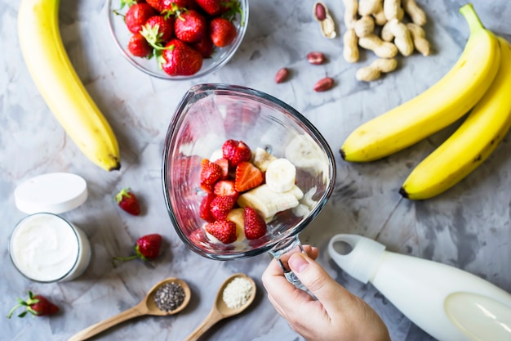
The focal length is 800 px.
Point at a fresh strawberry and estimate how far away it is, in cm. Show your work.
Position in the image: (35, 306)
Endpoints: (11, 309), (58, 307)
Apparent span = √((58 − 11)² + (309 − 307)²) = 47 px
Physical span ≈ 4.7 cm
Distance from the camera = focal length × physical span ÷ apparent span = 800 × 4.7 ÷ 47 = 80.0 cm
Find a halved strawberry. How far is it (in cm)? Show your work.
Position in the image: (222, 231)
Endpoints: (206, 226), (236, 235)
Apparent span = √((236 − 206)² + (235 − 226)²) = 31 px
Physical span ≈ 2.8 cm
Distance from the camera = focal length × physical span ÷ apparent span = 800 × 2.8 ÷ 31 = 72.3 cm
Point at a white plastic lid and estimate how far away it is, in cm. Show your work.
Position in the image: (51, 193)
Endpoints: (15, 198), (86, 188)
Apparent span = √((86 − 15)² + (198 − 188)²) = 72 px
Physical span ≈ 7.2 cm
Distance from the camera = focal length × physical span ÷ apparent span = 800 × 7.2 ÷ 72 = 80.0 cm
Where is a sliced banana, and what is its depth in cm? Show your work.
Position in the image: (268, 200)
Endpoints: (237, 200), (297, 200)
Apparent span = 297 − 237 = 60 px
Physical span ≈ 5.4 cm
Distance from the camera = focal length × physical span ÷ apparent span = 800 × 5.4 ÷ 60 = 72.0 cm
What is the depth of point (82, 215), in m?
0.822
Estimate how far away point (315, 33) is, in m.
0.818
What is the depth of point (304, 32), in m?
0.818
